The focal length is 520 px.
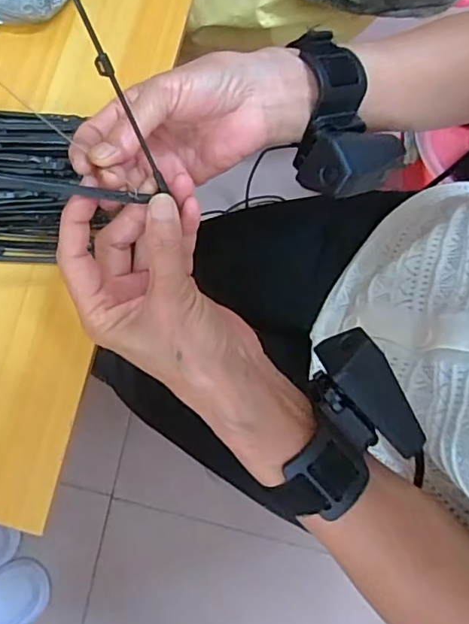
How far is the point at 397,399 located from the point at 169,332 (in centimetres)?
12.8

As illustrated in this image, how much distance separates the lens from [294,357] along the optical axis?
0.53 meters

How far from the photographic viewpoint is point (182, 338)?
0.25 m

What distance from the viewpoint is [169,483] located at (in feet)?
2.74

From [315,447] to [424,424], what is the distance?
110 mm

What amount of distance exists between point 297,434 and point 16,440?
0.18 m

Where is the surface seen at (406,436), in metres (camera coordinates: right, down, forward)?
(0.085, 0.059, 0.309)

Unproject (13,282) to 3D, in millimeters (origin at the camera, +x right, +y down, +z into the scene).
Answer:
(-162, -25, 351)

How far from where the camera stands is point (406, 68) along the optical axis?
0.31m

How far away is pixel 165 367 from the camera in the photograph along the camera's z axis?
25.6 cm

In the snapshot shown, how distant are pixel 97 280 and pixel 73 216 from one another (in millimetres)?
36

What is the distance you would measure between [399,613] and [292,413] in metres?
0.11

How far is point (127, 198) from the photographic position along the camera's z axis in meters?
0.25

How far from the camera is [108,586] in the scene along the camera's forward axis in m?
0.79

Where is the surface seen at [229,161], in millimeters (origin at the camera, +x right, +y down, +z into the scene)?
(-7, -92, 294)

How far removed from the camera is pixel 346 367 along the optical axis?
28.6cm

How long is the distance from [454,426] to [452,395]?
2.0 centimetres

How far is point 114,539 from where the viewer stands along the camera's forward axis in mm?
805
